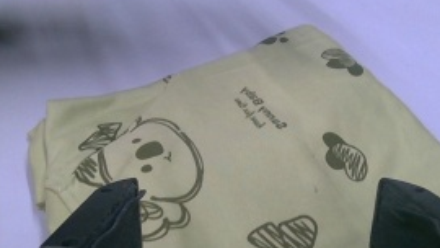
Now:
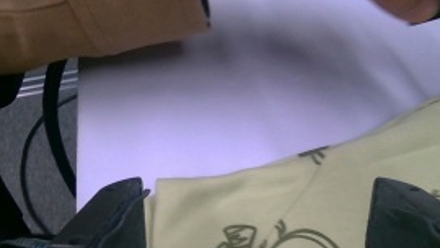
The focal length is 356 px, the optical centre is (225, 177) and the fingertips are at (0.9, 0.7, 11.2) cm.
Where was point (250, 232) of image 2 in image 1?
[117, 125]
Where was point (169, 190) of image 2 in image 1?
[56, 107]
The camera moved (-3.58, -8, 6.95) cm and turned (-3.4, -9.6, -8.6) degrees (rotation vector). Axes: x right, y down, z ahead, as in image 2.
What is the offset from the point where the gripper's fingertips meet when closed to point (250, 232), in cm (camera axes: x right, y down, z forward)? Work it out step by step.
Same point in image 1: (117, 125)
Lens distortion: small
Corrected for the turn = (117, 125) rotated by (3.4, 9.6, 8.6) degrees = (189, 94)
Disparity in y = 94 - 232 = -138 px
Pixels from centre = 94 - 177 = -83 px
Depth = (focal length × move down - pixels from centre × move ahead) / disparity = (356 × (-8) - (-83) × 6.95) / (-138) = (-2848 - (-576.85)) / (-138) = -2271.15 / (-138) = 16.5 cm
Right of the camera = (x - centre x) × depth / focal length = (250 - 225) × 16.5 / 356 = 1.2 cm
Down from the camera = (y - centre y) × depth / focal length = (232 - 177) × 16.5 / 356 = 2.5 cm
Offset = (right, down, depth) - fingertips = (1.2, 2.5, 16.5) - (0.9, 0.7, 11.2) = (0.3, 1.8, 5.3) cm
Would the fingertips close on that exact spot? no
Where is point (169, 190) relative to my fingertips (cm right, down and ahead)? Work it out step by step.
Same point in image 1: (56, 107)
Lens distortion: small
Corrected for the turn = (56, 107) rotated by (3.4, 9.6, 8.6) degrees = (135, 70)
Disparity in y = 70 - 190 = -120 px
Pixels from centre = 70 - 177 = -107 px
Depth = (focal length × move down - pixels from centre × move ahead) / disparity = (356 × (-8) - (-107) × 6.95) / (-120) = (-2848 - (-743.65)) / (-120) = -2104.35 / (-120) = 17.5 cm
Right of the camera = (x - centre x) × depth / focal length = (169 - 225) × 17.5 / 356 = -2.8 cm
Down from the camera = (y - centre y) × depth / focal length = (190 - 177) × 17.5 / 356 = 0.6 cm
Offset = (right, down, depth) - fingertips = (-2.8, 0.6, 17.5) - (0.9, 0.7, 11.2) = (-3.7, -0.1, 6.3) cm
Would the fingertips close on that exact spot? no
